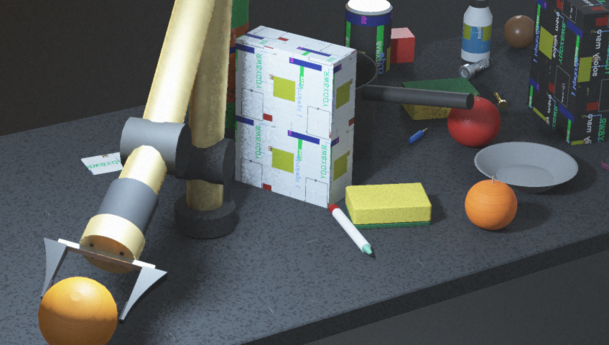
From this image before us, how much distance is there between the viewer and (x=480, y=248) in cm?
211.1

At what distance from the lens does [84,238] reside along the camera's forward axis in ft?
5.76

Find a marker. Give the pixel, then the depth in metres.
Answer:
[350, 229], 2.123 metres

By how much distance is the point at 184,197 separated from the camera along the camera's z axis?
2.14 m

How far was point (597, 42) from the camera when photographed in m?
2.33

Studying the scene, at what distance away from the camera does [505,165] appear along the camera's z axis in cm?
232.2

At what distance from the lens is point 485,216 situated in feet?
6.97

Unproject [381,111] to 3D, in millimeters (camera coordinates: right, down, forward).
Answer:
(116, -93, 2493)

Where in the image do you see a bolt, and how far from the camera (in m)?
(472, 68), 2.599 m

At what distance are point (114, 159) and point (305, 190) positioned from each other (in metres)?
0.29

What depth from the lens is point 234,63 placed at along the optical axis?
2385 millimetres

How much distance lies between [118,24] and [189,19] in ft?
10.44

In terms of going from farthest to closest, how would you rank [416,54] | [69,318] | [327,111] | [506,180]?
[416,54] → [506,180] → [327,111] → [69,318]

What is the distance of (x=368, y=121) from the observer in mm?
2327

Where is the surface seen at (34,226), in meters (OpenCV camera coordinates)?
(-0.350, 0.069, 2.137)

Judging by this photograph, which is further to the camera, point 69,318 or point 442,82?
point 442,82

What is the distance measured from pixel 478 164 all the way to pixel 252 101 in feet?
1.09

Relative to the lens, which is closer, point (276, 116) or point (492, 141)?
point (276, 116)

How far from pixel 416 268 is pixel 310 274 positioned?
0.441 feet
